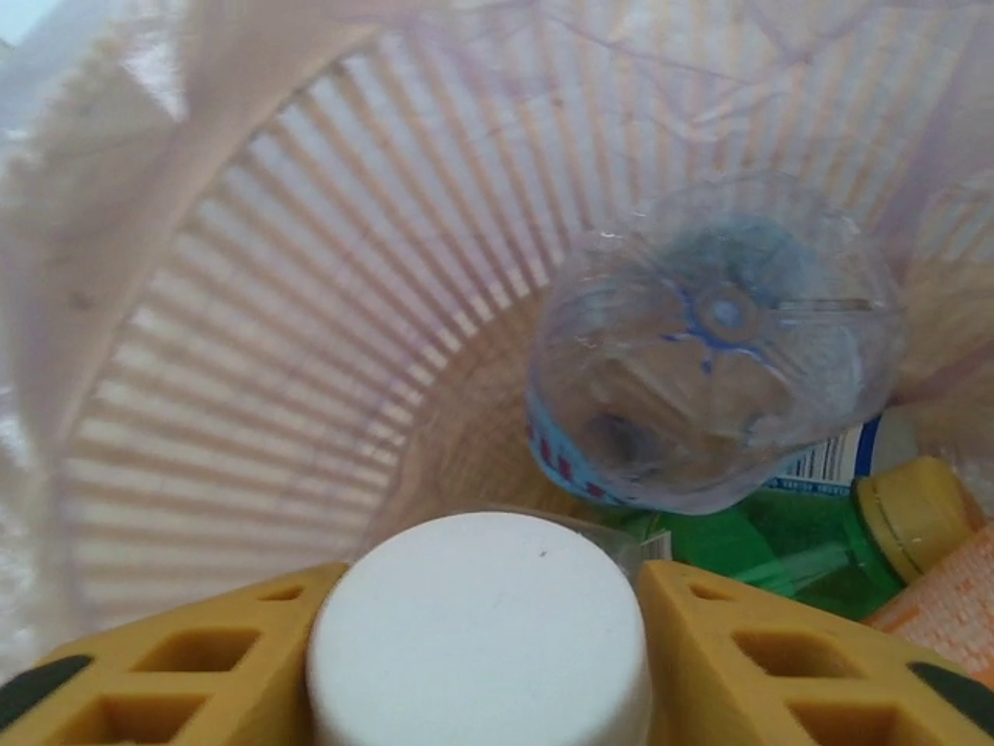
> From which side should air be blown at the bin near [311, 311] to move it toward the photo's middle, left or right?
Left.
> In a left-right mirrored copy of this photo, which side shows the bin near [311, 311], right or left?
Right.
